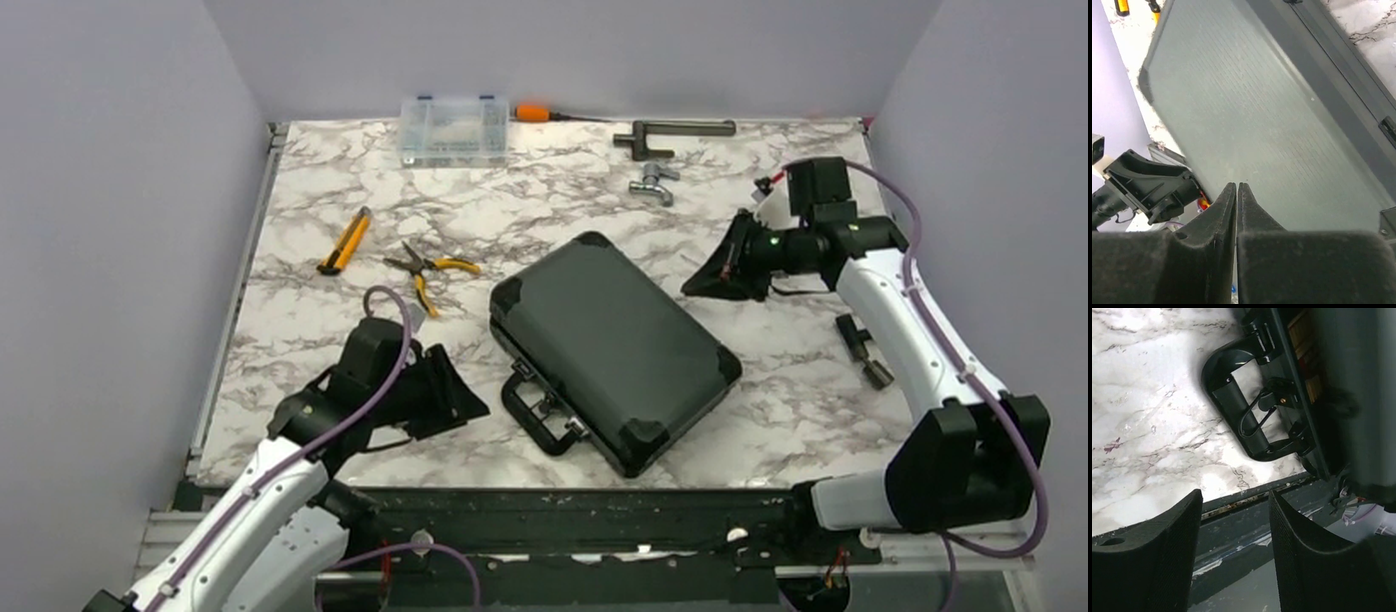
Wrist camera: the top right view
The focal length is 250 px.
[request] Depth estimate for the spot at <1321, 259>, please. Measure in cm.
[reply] 3.1 centimeters
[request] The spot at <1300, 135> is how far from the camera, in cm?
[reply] 19.6 centimeters
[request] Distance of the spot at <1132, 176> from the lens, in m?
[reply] 0.416 meters
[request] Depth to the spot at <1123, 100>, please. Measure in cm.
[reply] 77.1 centimeters
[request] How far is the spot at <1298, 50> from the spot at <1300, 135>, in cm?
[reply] 6.3 centimeters
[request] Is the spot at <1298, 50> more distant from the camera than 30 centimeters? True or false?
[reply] false
